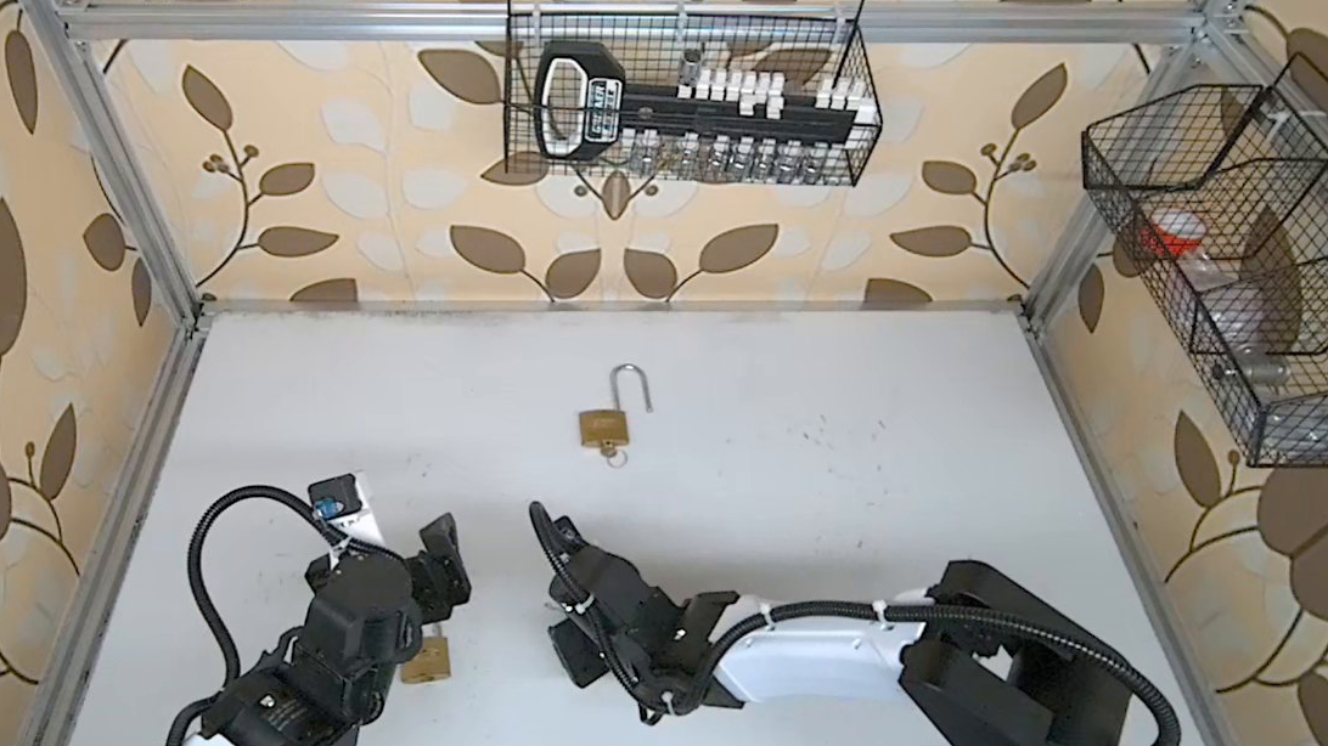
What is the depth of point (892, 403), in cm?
111.9
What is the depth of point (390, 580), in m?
0.610
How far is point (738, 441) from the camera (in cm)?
108.6
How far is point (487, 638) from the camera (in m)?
0.929
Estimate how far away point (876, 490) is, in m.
1.047
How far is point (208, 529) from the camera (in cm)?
70.3
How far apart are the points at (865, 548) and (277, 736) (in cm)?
67.0
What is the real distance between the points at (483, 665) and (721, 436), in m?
0.395
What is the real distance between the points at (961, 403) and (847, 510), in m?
0.232
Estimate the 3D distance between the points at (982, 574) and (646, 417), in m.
0.613
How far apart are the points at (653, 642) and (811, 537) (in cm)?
35.7
